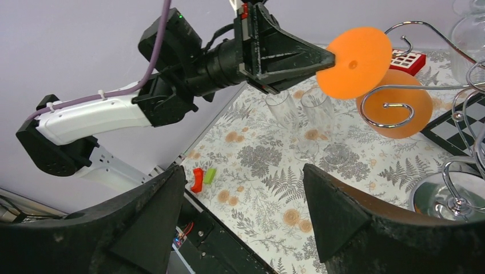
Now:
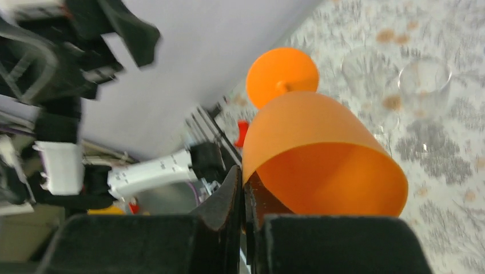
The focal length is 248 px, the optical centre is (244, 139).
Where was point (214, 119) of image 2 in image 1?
hidden
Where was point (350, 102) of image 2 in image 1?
[282, 140]
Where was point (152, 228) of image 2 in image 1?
on the gripper
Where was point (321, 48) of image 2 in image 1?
[256, 108]
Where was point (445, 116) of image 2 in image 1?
[346, 138]
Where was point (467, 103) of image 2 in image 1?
[356, 127]
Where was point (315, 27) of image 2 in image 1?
[250, 95]
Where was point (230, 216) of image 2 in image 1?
on the gripper
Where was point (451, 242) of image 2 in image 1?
hidden
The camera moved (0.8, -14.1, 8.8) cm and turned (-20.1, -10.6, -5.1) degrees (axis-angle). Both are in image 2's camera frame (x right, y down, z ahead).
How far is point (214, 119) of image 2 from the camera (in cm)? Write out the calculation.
Match in image 1: hidden, so can't triangulate
Depth by eye ≈ 83.1 cm
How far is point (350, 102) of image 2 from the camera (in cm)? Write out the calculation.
Match in image 1: (282, 140)
Lens distortion: small
With the camera's turn undone = (282, 140) rotated by (20.1, 10.6, 5.1) degrees = (339, 53)
Shift in y = 53 − 102 = -49 px
Pixels from centre = 53 − 139 = -86 px
Depth = (focal length × move down − pixels from centre × move ahead) ÷ shift = (248 × (-14.1) − (-86) × 8.8) ÷ (-49) = (-3496.8 − (-756.8)) ÷ (-49) = -2740 ÷ (-49) = 55.9 cm
